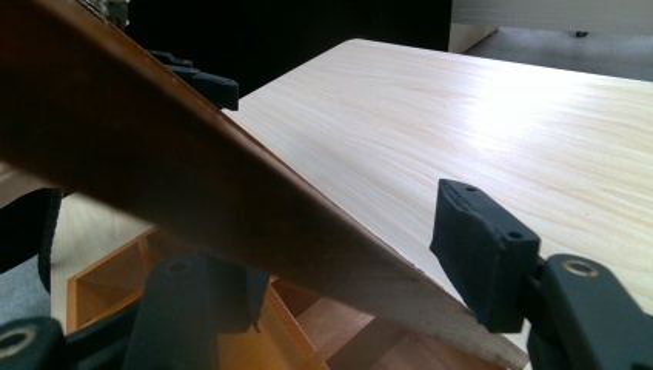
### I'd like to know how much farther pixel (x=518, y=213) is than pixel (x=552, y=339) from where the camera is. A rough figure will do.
approx. 21 cm

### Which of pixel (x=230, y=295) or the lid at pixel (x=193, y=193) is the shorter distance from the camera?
the lid at pixel (x=193, y=193)

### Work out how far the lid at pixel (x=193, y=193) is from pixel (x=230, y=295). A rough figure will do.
approx. 4 cm

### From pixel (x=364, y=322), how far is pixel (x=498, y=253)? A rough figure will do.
approx. 14 cm

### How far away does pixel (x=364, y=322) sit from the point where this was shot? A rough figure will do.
approx. 19 cm

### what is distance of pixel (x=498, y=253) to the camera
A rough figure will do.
approx. 7 cm

